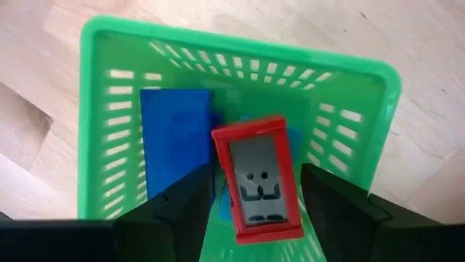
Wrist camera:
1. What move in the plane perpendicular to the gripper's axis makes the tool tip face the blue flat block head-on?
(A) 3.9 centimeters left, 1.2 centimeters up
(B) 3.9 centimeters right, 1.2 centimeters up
A
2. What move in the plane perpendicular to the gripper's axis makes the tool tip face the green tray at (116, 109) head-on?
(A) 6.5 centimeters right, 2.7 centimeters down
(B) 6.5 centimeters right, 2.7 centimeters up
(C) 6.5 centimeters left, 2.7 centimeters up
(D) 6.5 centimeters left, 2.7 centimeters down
C
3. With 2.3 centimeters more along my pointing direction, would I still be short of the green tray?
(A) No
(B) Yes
A
